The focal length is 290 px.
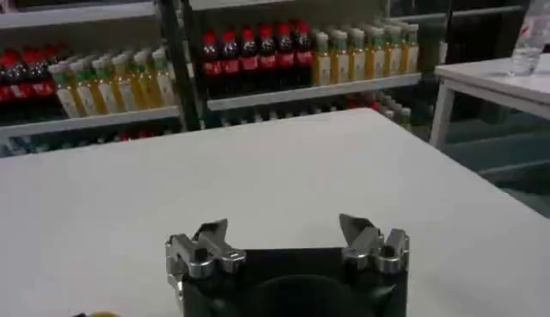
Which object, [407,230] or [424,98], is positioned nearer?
[407,230]

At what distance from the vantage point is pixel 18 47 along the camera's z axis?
121.0 cm

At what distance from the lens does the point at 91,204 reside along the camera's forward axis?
421 millimetres

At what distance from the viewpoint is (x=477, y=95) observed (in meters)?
0.901

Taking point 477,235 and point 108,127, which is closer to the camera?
point 477,235

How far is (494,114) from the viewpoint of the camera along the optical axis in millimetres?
2066

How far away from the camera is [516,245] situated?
28.9 centimetres

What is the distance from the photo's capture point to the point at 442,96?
103.9cm

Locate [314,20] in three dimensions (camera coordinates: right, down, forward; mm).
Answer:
(172, -673, 1330)

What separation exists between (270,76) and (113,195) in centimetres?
82.7

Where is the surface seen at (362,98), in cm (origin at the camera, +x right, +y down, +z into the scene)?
(39.2, -30.5, 133.1)

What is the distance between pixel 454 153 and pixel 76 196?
6.349ft

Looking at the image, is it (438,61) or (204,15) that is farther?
(204,15)

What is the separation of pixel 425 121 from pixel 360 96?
30.3cm

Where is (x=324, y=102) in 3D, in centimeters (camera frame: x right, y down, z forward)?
(22.1, -29.3, 137.0)

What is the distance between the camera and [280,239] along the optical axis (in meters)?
0.327

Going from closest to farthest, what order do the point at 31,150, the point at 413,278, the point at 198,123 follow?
1. the point at 413,278
2. the point at 198,123
3. the point at 31,150

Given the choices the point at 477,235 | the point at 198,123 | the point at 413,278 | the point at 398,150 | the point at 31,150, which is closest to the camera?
the point at 413,278

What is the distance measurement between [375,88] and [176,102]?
0.798 metres

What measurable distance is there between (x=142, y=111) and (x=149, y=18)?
0.458 metres

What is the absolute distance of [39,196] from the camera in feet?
1.485

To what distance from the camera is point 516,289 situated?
0.247m

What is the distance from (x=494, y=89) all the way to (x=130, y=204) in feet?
3.200
